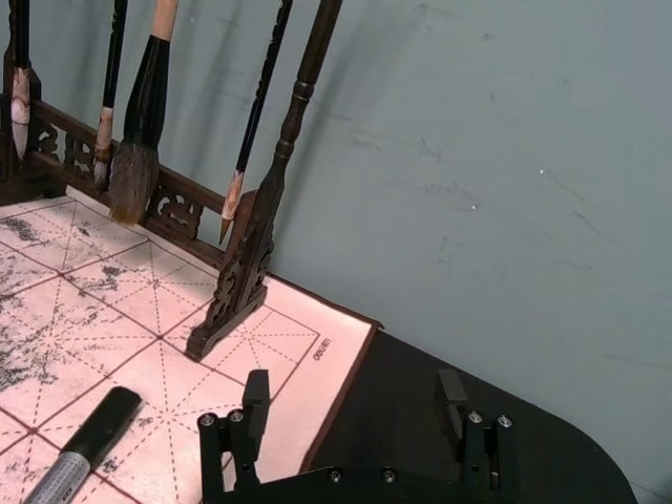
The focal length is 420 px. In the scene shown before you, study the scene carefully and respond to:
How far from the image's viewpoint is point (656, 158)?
1.052ft

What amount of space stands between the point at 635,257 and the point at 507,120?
16.0cm

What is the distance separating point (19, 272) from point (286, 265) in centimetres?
23.1

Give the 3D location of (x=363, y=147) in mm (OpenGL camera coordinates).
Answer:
(28, 97, -384)

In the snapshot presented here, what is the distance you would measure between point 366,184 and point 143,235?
234 mm

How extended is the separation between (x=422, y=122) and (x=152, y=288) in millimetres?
278

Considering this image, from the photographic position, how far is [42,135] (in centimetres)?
39.3

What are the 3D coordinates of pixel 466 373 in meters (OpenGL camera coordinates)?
(0.132, -0.120, -0.407)

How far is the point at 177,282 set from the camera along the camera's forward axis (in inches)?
14.94

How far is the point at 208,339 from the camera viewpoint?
307 millimetres

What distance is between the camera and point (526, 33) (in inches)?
12.59

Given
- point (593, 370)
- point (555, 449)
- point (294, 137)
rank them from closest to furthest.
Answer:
1. point (294, 137)
2. point (555, 449)
3. point (593, 370)

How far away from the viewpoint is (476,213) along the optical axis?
1.227 ft

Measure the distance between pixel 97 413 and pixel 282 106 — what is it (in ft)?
0.968

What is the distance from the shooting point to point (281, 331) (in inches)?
14.65

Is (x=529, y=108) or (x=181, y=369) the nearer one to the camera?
(x=181, y=369)

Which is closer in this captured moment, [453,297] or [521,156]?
[521,156]

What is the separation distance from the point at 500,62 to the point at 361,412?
299mm

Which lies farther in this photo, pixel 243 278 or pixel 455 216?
pixel 455 216

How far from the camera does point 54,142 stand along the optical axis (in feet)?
1.310

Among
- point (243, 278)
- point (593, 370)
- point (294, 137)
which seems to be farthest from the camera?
point (593, 370)

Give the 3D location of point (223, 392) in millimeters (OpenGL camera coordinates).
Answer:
(-78, -99, -292)

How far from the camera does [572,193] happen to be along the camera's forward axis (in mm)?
346
